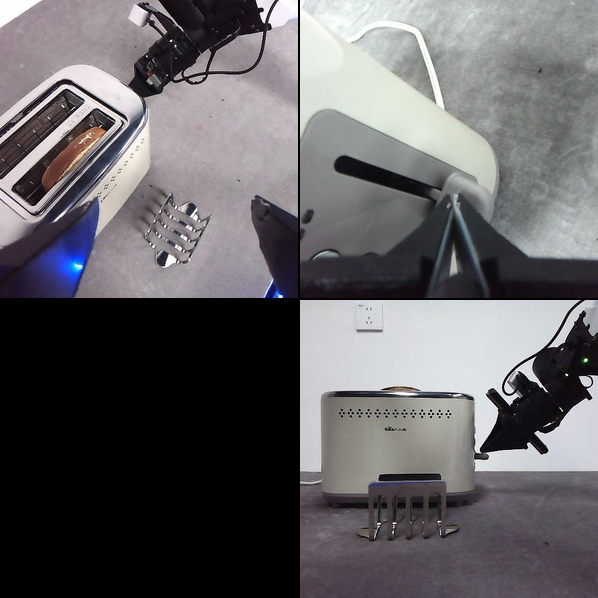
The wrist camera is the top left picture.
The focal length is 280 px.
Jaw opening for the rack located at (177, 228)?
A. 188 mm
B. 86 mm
B
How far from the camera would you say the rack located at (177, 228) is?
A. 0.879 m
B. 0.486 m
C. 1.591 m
B
